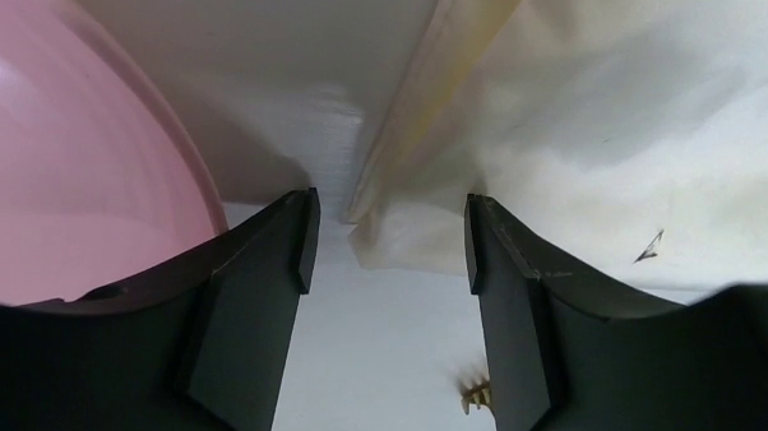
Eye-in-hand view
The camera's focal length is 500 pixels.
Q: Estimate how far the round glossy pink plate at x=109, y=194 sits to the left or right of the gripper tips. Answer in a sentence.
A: With respect to the gripper tips, the lateral displacement of the round glossy pink plate at x=109, y=194 is 0.071 meters left.
